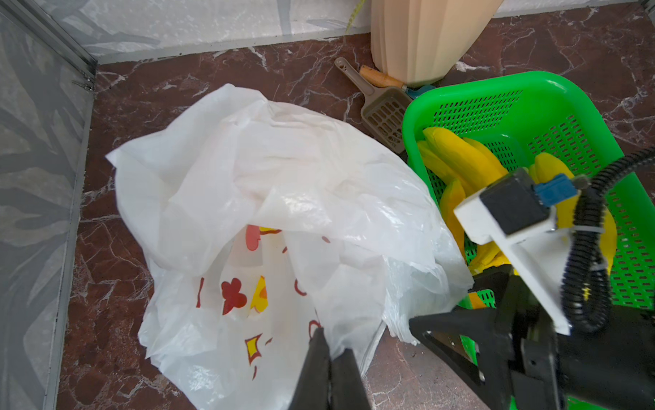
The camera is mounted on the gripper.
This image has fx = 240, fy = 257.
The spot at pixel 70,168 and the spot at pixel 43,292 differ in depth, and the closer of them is the spot at pixel 43,292.
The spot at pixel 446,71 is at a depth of 42 cm.
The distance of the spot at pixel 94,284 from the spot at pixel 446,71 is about 63 cm.
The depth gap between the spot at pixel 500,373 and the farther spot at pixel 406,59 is 22 cm.
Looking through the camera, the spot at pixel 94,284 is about 35 cm away.
